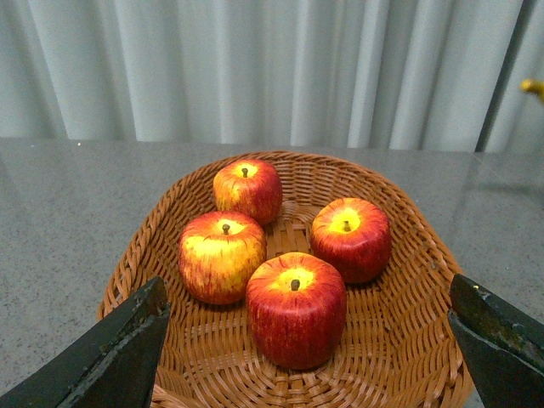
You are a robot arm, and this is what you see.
**To get the tool pointing straight at the basket located at (407, 340), which way do I go and by how much?
(a) 8.4 cm to the left and 12.4 cm down
(b) 8.4 cm to the right and 12.4 cm down
(c) 8.4 cm to the right and 12.4 cm up
(d) 8.4 cm to the left and 12.4 cm up**
(b)

**In the direction the gripper is pointing, how far off is the basket located at (407, 340)?
(a) 7.7 cm
(b) 16.7 cm**
(a)

